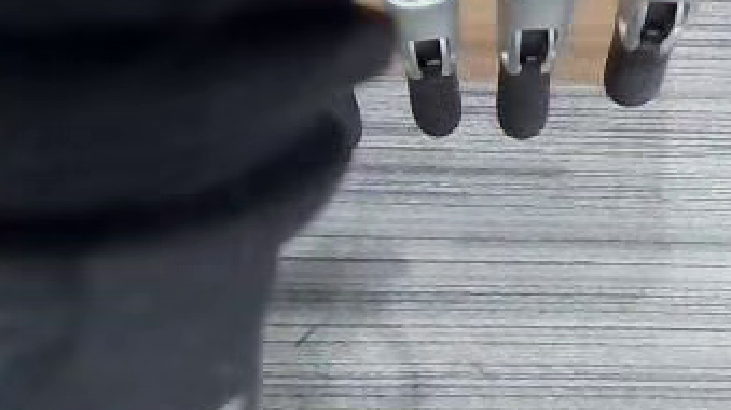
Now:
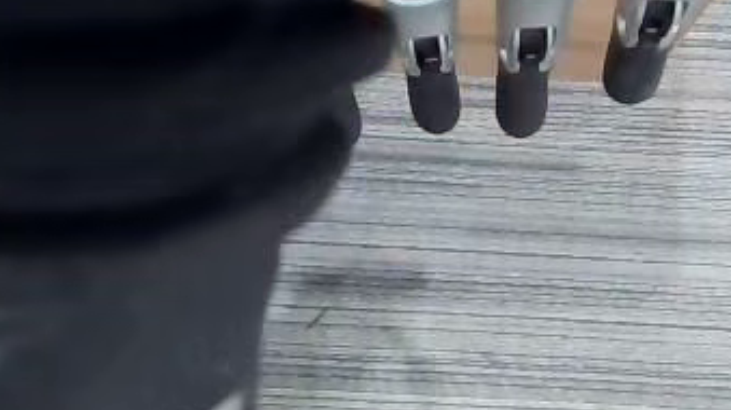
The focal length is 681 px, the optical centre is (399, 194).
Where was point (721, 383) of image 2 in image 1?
[711, 383]
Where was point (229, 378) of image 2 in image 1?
on the gripper
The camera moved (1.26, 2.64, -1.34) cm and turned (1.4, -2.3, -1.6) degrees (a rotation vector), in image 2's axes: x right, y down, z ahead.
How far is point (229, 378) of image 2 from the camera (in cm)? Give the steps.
In image 1: it moves with the camera, so can't triangulate
Depth ≈ 9.3 cm
